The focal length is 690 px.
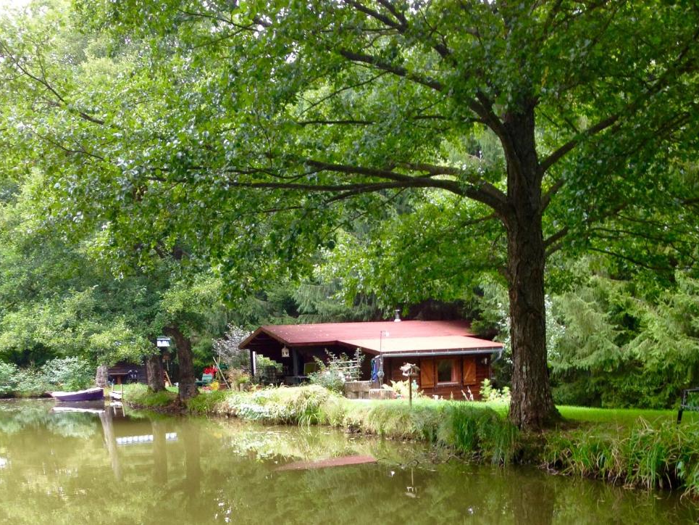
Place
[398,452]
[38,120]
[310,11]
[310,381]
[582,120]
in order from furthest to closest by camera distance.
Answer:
[310,381] → [582,120] → [398,452] → [38,120] → [310,11]

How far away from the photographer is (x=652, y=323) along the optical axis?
17.2 m

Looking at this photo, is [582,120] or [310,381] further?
[310,381]

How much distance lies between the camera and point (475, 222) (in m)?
13.8

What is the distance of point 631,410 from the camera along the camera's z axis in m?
15.5

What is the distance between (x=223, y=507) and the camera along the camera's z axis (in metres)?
10.7

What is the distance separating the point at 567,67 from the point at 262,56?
4.20 m

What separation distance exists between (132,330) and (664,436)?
59.2 ft

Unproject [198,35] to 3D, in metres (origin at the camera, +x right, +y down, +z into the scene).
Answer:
(-2.55, -3.83, 11.68)

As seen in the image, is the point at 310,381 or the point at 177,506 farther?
the point at 310,381

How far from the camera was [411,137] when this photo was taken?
11.9 meters

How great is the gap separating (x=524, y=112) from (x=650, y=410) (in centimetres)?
839

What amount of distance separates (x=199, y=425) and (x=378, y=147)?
519 inches

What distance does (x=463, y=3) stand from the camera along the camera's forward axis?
9.36 meters

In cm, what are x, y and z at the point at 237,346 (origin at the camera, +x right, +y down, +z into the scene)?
(-474, 353, 2916)

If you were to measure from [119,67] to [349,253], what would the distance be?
12067 mm

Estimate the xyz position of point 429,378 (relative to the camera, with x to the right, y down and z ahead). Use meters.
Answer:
(2.76, 3.96, 23.61)

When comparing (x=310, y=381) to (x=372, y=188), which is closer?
(x=372, y=188)

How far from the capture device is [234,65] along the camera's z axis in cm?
1068

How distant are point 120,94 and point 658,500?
11014 millimetres

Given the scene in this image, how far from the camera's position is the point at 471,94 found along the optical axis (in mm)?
9780

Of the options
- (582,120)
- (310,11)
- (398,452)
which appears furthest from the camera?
(582,120)

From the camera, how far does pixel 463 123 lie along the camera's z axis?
1116 cm
